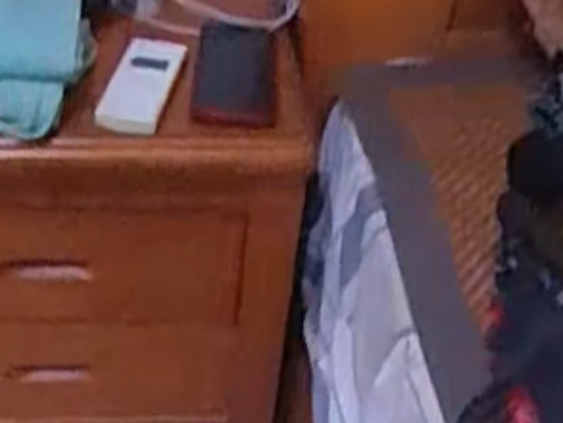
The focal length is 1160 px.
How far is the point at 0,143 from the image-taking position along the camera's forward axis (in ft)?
3.413

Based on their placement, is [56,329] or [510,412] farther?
[56,329]

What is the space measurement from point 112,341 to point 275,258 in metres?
0.197

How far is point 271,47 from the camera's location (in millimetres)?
1289

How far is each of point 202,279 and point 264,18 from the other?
0.316 meters

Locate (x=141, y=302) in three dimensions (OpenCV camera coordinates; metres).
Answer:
(-0.140, 0.091, 1.149)

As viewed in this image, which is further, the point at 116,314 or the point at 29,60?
the point at 116,314

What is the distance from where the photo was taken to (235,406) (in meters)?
1.255

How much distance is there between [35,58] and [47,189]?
0.129 metres

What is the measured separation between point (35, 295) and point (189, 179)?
22.1 centimetres

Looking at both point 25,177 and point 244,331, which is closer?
point 25,177

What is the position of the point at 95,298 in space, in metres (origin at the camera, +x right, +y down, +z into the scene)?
(-0.187, 0.088, 1.149)

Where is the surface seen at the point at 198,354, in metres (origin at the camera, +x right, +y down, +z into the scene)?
(-0.086, 0.148, 1.194)

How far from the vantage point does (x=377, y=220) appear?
1.011 metres

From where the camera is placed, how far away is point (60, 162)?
3.439 ft

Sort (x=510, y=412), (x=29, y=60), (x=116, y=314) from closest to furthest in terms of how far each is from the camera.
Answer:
(x=510, y=412) → (x=29, y=60) → (x=116, y=314)

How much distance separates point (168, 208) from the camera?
3.538ft

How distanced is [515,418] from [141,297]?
0.478 m

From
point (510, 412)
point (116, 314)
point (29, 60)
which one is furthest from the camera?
point (116, 314)

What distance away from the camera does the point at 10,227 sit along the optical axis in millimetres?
1103

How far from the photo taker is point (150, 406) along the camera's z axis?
1.230 m

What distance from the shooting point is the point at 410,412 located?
0.860 metres

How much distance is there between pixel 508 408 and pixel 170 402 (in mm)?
531
